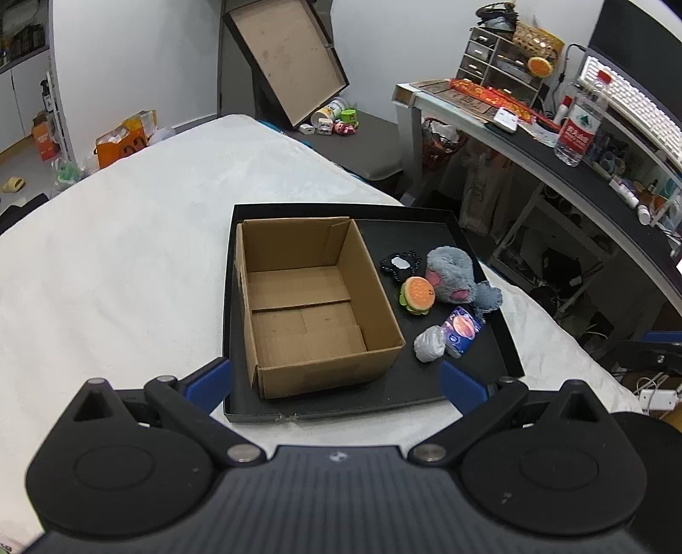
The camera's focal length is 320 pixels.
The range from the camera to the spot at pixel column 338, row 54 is 97.6 centimeters.
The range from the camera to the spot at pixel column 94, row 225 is 48.0 centimeters.
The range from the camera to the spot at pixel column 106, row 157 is 104.5 centimeters.
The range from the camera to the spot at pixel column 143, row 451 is 5.2 centimeters.
